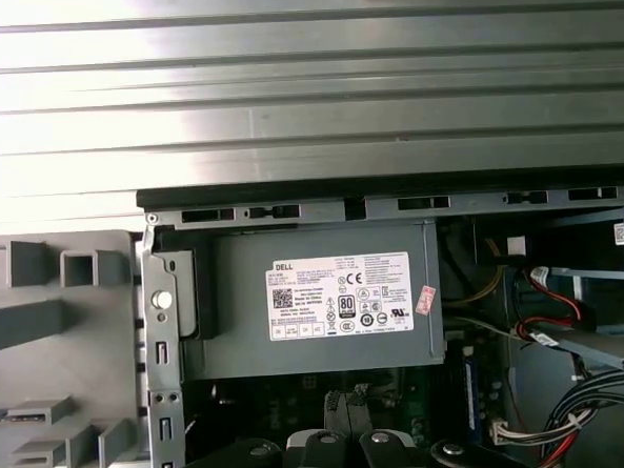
Is the power supply near (322, 300) nearer than 16 in to the camera or not?
1. Yes
2. No
1. Yes
Is point (131, 64) nearer than 6.5 in to the camera or not?
1. No
2. Yes
1. No
Is point (322, 207) nearer than 20 in to the camera or not?
1. No
2. Yes
2. Yes
Is point (99, 464) nearer than 8 in to the camera or not?
1. Yes
2. No
2. No
Is point (43, 201) nearer than 8.2 in to the camera or not?
1. No
2. Yes
1. No
Is point (324, 306) nearer than 20 in to the camera or not?
1. Yes
2. No
1. Yes
